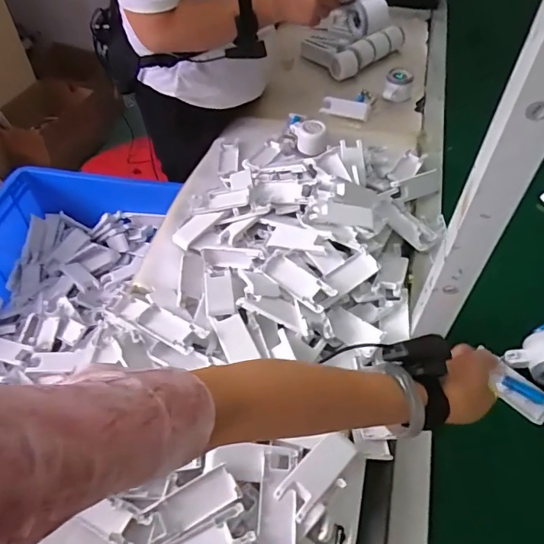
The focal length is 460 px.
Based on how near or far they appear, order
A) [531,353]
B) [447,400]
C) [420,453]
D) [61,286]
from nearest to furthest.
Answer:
[447,400] → [420,453] → [531,353] → [61,286]

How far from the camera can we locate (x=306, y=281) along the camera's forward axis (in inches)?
24.68

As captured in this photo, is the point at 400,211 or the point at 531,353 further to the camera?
the point at 400,211

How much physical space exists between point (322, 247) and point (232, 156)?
0.33 meters

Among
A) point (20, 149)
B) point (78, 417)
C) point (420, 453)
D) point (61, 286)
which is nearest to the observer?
point (78, 417)

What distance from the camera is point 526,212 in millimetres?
818

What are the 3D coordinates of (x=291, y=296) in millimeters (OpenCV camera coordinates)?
(26, 32, 618)

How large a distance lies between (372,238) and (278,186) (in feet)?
0.56

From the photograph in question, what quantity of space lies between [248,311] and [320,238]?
148 mm

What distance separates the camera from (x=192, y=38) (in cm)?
70.6

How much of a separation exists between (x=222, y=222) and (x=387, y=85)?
1.682 feet

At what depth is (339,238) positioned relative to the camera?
66.4 centimetres

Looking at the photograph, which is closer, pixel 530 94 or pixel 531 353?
pixel 530 94

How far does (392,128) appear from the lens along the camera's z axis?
0.94m

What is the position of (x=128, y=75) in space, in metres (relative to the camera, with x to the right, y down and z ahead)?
(-0.277, -0.379, 0.870)

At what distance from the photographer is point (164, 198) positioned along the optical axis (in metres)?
0.92

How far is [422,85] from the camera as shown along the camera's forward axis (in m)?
1.01

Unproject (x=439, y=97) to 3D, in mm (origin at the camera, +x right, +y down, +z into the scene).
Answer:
(364, -381, 999)

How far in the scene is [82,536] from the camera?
0.49m

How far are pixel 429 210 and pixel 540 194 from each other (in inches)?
7.41

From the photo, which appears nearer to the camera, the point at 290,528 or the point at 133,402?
the point at 133,402

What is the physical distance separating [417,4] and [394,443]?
1.17 m

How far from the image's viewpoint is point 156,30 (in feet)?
2.25
